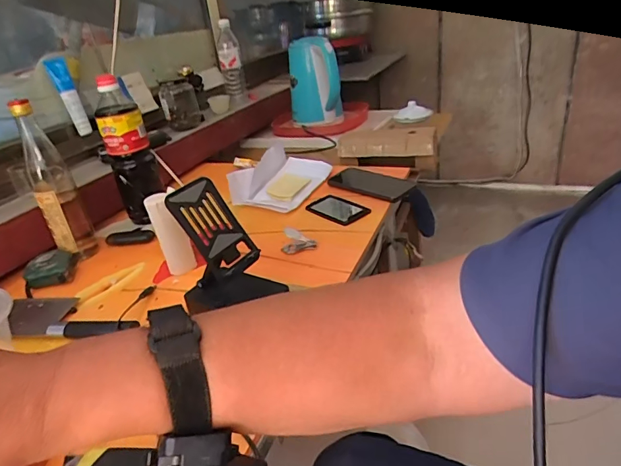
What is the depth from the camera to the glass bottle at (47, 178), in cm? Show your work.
Opposite edges: (18, 99), (82, 257)
Actual size parallel to the image plane ≈ 27.5 cm
Apparent size = √((82 - 18)² + (257 - 99)²) = 170 px
Focal length ≈ 440 px
Distance = focal length · actual size / apparent size = 440 · 27.5 / 170 = 71.2 cm
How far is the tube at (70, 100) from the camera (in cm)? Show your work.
Opposite edges: (52, 57), (83, 136)
Actual size parallel to the image plane ≈ 17.7 cm
Apparent size = √((83 - 52)² + (136 - 57)²) = 85 px
Distance = focal length · actual size / apparent size = 440 · 17.7 / 85 = 91.6 cm
